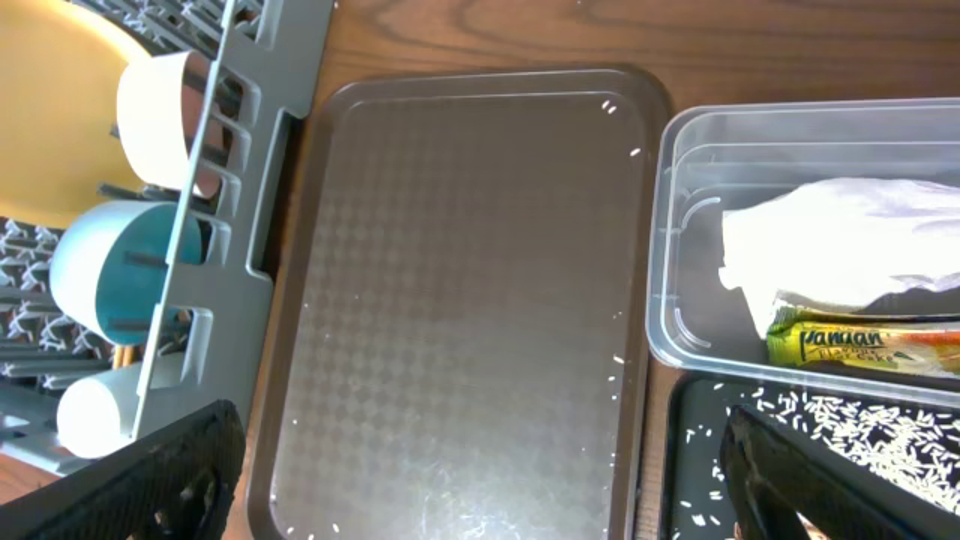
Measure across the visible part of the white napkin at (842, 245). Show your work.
Actual size ≈ 7.4 cm
Opposite edges: (826, 181), (858, 307)
Size in the image = √((858 - 826)² + (307 - 181)²) = 130 px
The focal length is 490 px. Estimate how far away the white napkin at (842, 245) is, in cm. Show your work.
Depth = focal length · actual size / size in the image = 490 · 7.4 / 130 = 27.9 cm
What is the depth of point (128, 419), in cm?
34.4
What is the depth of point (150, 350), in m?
0.34
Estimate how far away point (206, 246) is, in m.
0.39
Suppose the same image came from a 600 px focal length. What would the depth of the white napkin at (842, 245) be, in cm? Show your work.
Depth = focal length · actual size / size in the image = 600 · 7.4 / 130 = 34.2 cm
